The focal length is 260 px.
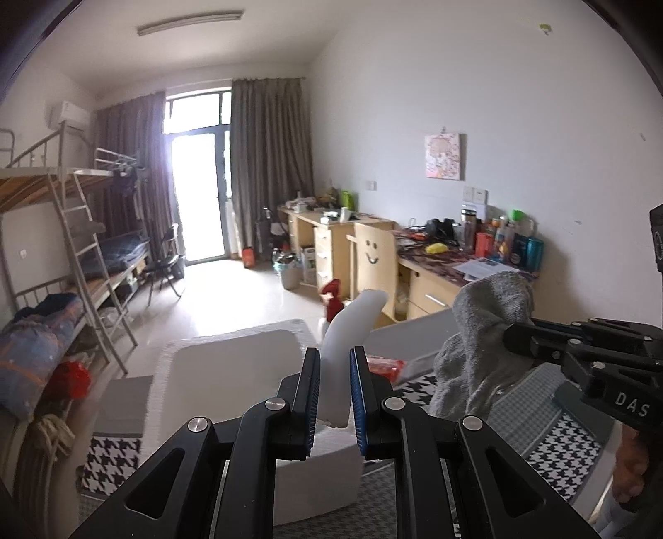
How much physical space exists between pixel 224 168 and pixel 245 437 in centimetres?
384.0

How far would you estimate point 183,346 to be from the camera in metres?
0.241

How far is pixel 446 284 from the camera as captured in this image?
0.834 meters

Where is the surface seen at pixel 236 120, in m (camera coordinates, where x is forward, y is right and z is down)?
(2.767, -1.329, -2.331)

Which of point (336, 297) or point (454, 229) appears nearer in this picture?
point (336, 297)

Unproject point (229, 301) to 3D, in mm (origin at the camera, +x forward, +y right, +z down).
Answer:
(2360, -1019, 115)

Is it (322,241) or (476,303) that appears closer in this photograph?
(476,303)

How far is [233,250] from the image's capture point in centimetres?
356.1

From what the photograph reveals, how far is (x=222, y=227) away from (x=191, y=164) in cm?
108.4

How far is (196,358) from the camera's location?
0.246 m

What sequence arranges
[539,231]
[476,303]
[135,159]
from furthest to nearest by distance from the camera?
1. [135,159]
2. [539,231]
3. [476,303]

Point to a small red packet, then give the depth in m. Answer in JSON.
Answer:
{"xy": [385, 367], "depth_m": 0.409}

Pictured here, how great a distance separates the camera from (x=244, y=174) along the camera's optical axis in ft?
10.219

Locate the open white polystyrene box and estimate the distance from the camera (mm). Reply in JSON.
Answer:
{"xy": [232, 365], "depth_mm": 263}

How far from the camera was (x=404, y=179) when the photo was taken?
5.685 ft

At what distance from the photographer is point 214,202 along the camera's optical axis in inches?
127.79

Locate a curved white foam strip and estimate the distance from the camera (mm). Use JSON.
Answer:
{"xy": [348, 332], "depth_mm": 144}

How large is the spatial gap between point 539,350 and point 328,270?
6.187 feet

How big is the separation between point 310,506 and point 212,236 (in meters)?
3.796

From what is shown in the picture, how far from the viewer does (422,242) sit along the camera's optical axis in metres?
1.266
